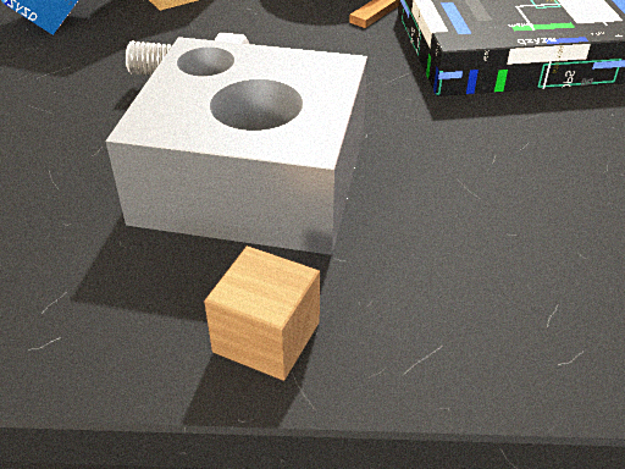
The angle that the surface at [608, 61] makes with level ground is 90°.
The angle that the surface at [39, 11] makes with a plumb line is 0°.
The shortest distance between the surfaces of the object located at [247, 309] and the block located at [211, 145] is 34 millimetres.
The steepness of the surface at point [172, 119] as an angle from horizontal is 0°.
